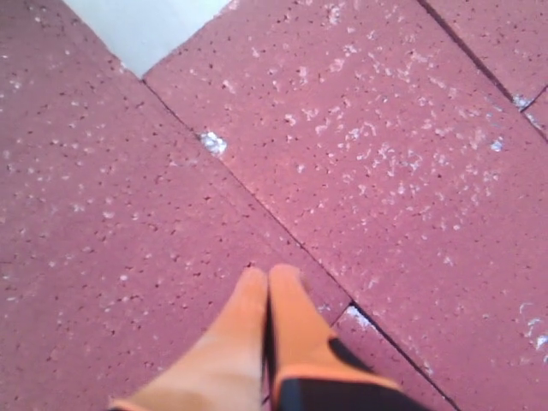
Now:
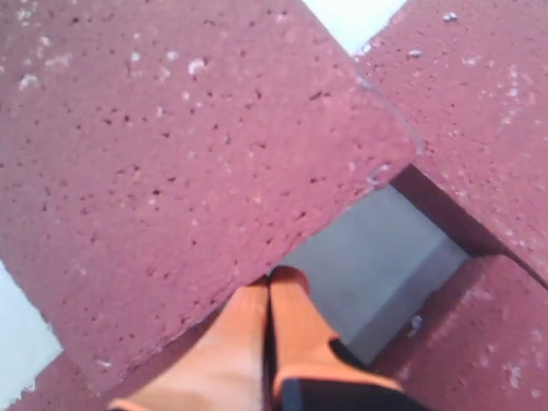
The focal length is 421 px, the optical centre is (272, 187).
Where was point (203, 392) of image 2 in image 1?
on the gripper
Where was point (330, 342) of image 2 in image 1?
on the gripper
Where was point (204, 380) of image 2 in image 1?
on the gripper
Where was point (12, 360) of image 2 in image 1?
out of view
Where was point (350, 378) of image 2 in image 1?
on the gripper
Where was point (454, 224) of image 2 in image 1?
out of view
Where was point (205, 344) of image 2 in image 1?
on the gripper
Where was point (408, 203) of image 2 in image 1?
out of view
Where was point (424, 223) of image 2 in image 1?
out of view
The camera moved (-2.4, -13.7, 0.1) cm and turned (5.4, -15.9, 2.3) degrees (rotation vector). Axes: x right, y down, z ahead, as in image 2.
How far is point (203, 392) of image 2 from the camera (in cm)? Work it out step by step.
Match in image 1: it moves with the camera, so can't triangulate
Depth by eye ≈ 6.2 cm
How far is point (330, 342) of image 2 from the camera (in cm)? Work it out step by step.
Match in image 1: it moves with the camera, so can't triangulate
Depth by eye ≈ 8.0 cm
